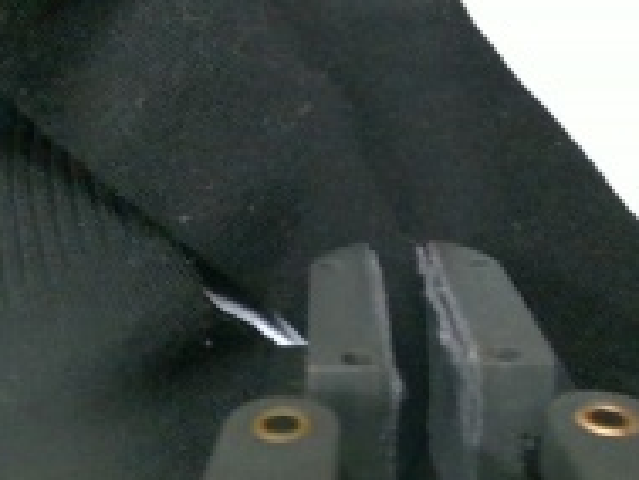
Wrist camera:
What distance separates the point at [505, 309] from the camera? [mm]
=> Depth: 78 millimetres.
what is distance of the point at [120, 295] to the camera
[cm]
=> Approximately 10.0 centimetres.
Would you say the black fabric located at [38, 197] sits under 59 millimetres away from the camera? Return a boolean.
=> False
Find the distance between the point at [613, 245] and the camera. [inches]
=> 3.8 inches.
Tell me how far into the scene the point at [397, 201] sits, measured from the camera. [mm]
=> Close to 104 millimetres.
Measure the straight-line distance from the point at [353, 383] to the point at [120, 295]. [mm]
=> It comes to 43 millimetres.
